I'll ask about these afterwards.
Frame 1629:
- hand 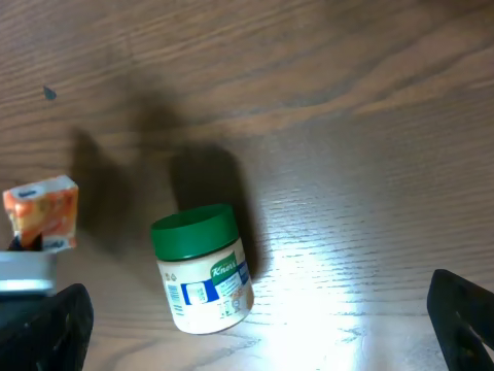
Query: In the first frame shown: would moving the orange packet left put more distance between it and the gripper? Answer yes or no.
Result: yes
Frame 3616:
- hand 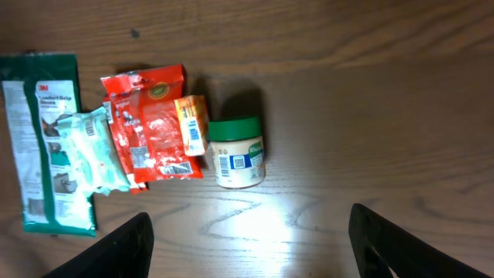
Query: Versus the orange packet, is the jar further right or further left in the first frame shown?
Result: right
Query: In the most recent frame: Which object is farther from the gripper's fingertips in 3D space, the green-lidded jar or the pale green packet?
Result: the pale green packet
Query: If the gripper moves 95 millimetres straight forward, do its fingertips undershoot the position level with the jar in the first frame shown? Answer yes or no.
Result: yes
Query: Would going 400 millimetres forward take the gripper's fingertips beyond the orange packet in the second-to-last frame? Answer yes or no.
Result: yes
